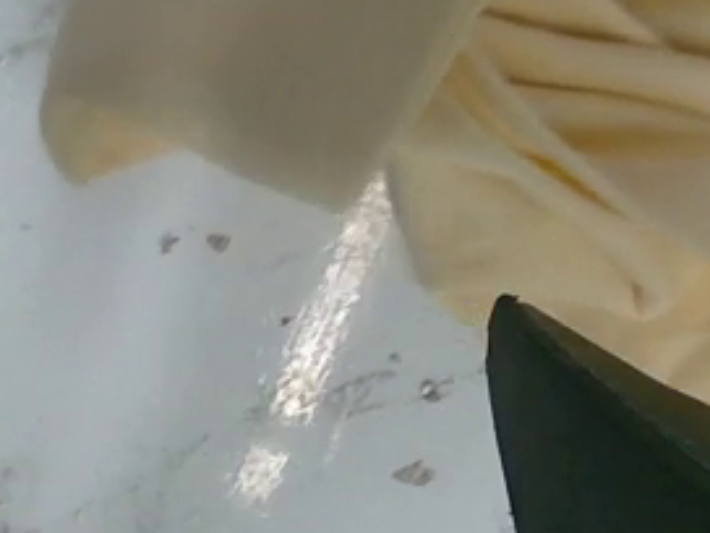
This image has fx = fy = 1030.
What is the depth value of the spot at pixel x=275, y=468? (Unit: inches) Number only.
10.9

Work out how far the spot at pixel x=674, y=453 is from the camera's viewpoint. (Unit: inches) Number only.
3.8

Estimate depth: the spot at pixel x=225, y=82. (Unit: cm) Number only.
17.4

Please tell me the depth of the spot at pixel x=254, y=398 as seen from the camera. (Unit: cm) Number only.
26.8

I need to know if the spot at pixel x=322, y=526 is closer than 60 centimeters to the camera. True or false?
true

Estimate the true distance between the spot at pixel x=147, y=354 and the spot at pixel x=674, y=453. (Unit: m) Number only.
0.181

